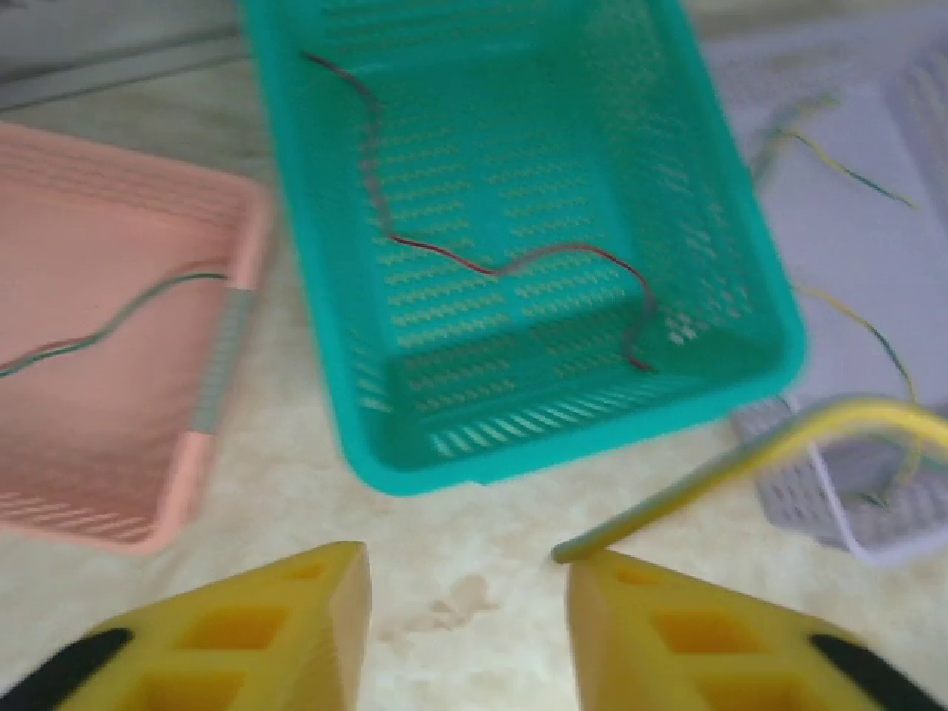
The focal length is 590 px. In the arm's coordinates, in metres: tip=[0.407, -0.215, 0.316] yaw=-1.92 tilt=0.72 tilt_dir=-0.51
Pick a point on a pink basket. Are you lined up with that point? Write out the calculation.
Pink basket: pixel (110, 422)
Spot straight below the gripper: (400, 525)
Offset right in the image: about -0.188 m
Offset up in the image: about 0.060 m
Image right, in the arm's axes = (cos(yaw), sin(yaw)) = (cos(-1.92), sin(-1.92)) = (-0.342, -0.940)
Image up, in the arm's axes = (-sin(yaw), cos(yaw)) = (0.940, -0.342)
Move = offset right * image right + offset up * image up = -0.188 * (-0.342, -0.940) + 0.060 * (0.940, -0.342) = (0.121, 0.156) m
New position = tip + move = (0.407, -0.215) + (0.121, 0.156) = (0.528, -0.059) m
Distance to move = sqrt(0.121^2 + 0.156^2) = 0.197 m
Lined up (within 0.02 m)? 0.197 >= 0.02, so no
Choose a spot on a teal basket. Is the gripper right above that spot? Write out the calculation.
Teal basket: pixel (551, 122)
Spot straight below the gripper: (400, 525)
Offset right in the image: about 0.103 m
Offset up in the image: about 0.301 m
Image right, in the arm's axes = (cos(yaw), sin(yaw)) = (cos(-1.92), sin(-1.92)) = (-0.342, -0.940)
Image up, in the arm's axes = (-sin(yaw), cos(yaw)) = (0.940, -0.342)
Move = offset right * image right + offset up * image up = 0.103 * (-0.342, -0.940) + 0.301 * (0.940, -0.342) = (0.248, -0.200) m
New position = tip + move = (0.407, -0.215) + (0.248, -0.200) = (0.655, -0.415) m
Distance to move = sqrt(0.248^2 + (-0.200)^2) = 0.319 m
Lined up (within 0.02 m)? 0.319 >= 0.02, so no
